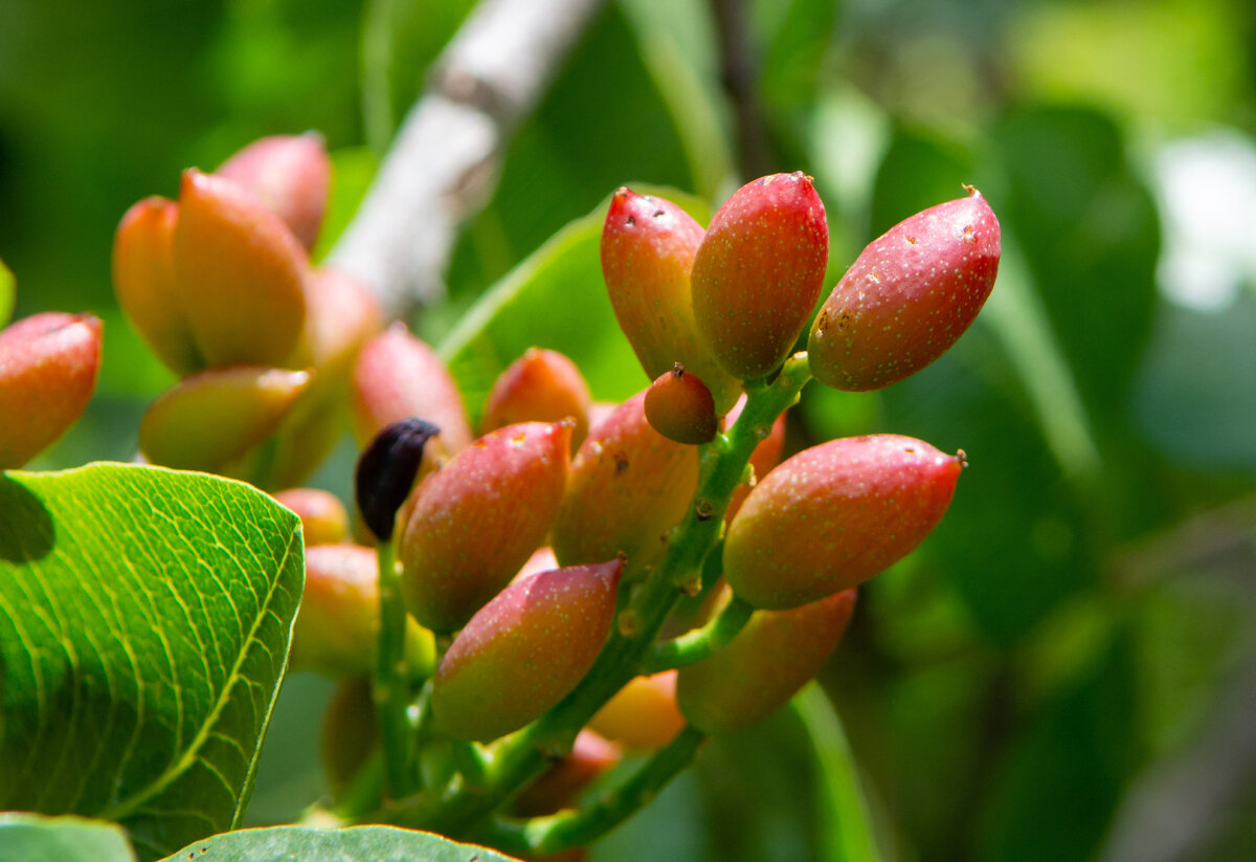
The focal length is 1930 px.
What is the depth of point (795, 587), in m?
0.16
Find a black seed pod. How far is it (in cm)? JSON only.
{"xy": [389, 471], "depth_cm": 17.7}
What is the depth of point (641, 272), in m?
0.16
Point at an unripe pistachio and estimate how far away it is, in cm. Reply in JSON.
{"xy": [836, 516], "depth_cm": 15.8}
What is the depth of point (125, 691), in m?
0.17
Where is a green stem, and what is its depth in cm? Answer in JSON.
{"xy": [641, 605], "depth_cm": 16.6}
